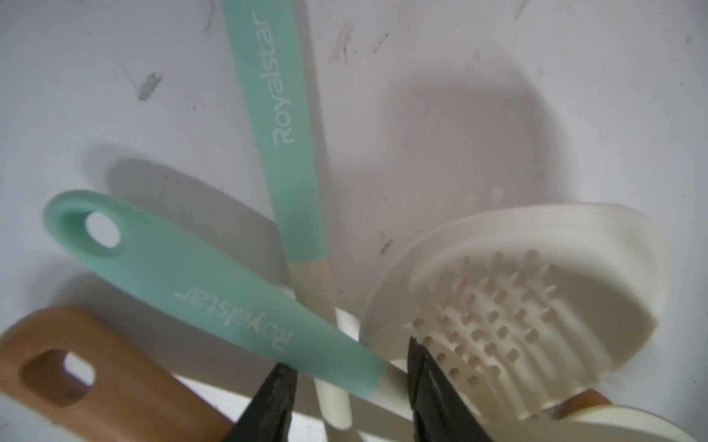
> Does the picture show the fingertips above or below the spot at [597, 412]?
Above.
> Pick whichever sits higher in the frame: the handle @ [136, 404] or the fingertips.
The fingertips.
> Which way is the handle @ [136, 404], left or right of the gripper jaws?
Left.
